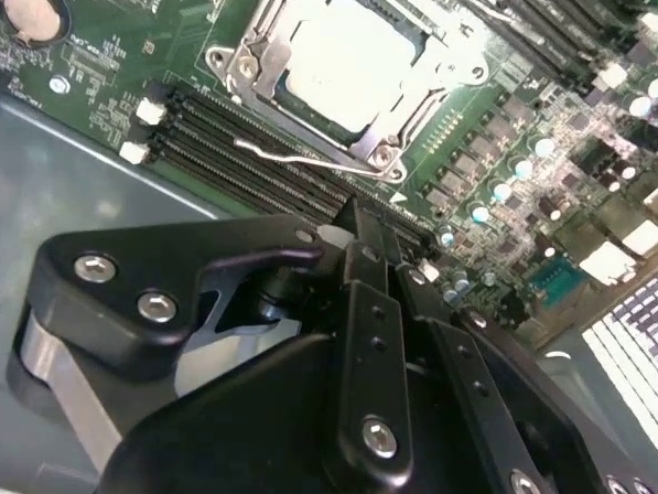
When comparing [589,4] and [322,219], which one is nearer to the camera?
[589,4]

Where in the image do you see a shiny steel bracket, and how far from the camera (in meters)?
(255,72), 0.181 meters

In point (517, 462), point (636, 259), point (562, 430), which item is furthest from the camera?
point (636, 259)

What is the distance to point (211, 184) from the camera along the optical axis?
0.213 metres

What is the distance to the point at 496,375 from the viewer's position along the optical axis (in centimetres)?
10.7

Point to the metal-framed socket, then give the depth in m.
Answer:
(387, 148), 0.199 m

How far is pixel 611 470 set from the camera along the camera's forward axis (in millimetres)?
85

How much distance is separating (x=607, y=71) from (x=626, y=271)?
0.095 m

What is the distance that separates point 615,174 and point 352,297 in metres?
0.174

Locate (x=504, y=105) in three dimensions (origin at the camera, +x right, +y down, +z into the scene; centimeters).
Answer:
(7.6, -6.2, 18.8)

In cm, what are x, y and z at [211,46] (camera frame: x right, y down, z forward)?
(-4.9, -8.3, 18.0)

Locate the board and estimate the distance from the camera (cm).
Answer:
(72,67), 18.6 cm

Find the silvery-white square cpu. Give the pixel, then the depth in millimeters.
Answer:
[343,58], 176 millimeters

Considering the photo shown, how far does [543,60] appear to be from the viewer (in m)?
0.180

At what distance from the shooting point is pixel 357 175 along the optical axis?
212 mm

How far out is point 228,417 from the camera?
0.065 m

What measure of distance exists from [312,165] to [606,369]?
0.166 metres

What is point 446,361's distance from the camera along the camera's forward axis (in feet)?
0.298

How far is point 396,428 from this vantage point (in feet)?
0.221

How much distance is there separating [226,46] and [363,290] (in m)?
0.133

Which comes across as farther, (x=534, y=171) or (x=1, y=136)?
(x=534, y=171)
